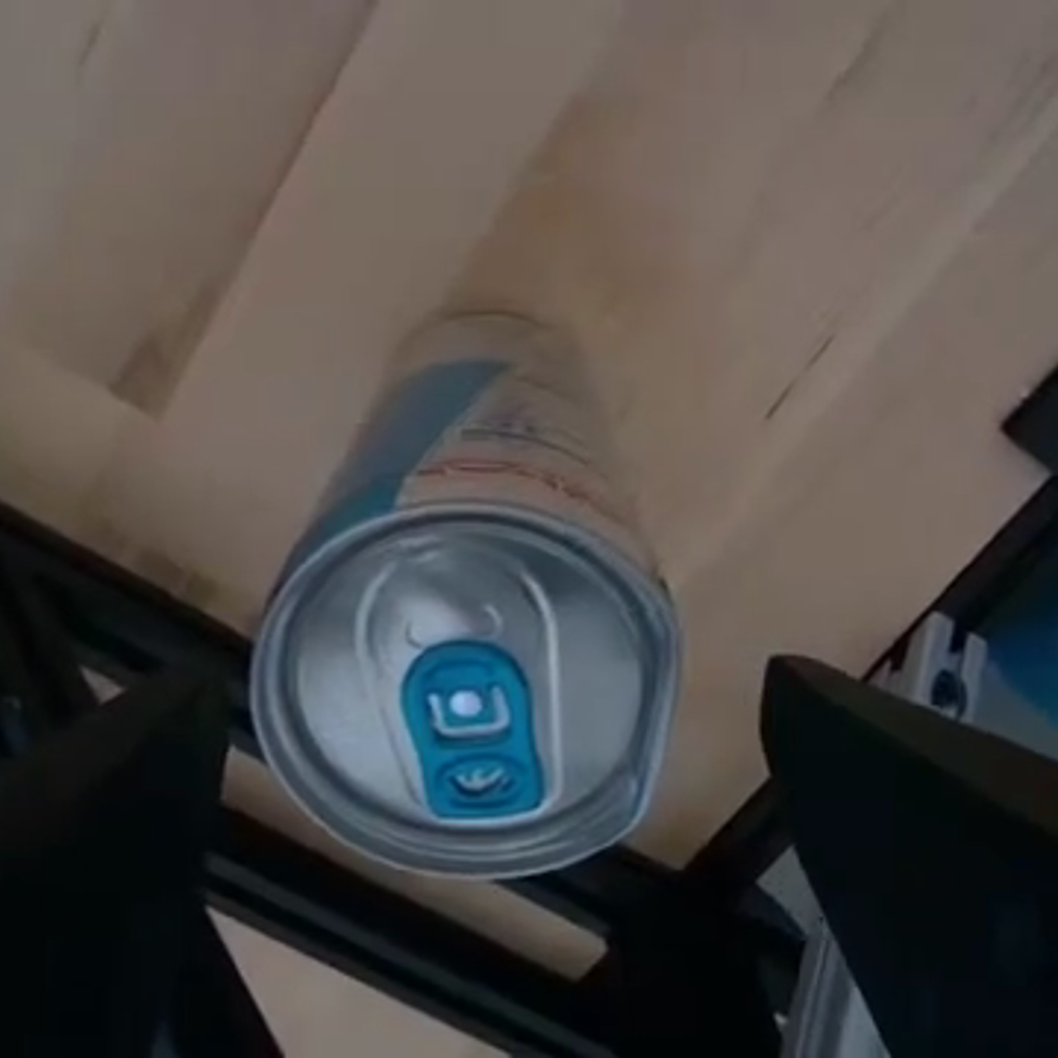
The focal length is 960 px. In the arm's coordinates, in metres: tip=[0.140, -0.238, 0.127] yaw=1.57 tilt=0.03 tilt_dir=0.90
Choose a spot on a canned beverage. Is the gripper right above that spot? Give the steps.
Canned beverage: pixel (465, 656)
Spot straight below the gripper: (510, 667)
Gap right in the image ≈ -0.005 m
Gap up in the image ≈ 0.001 m
Image right, in the arm's axes = (cos(yaw), sin(yaw)) = (cos(1.57), sin(1.57)) = (0.001, 1.000)
Image up, in the arm's axes = (-sin(yaw), cos(yaw)) = (-1.000, 0.001)
Move = gap right * image right + gap up * image up = -0.005 * (0.001, 1.000) + 0.001 * (-1.000, 0.001) = (-0.001, -0.005) m
Target = tip + move = (0.140, -0.238) + (-0.001, -0.005) = (0.139, -0.243) m
Distance to move = sqrt((-0.001)^2 + (-0.005)^2) = 0.005 m
Lined up (within 0.02 m)? 0.005 < 0.02, so yes
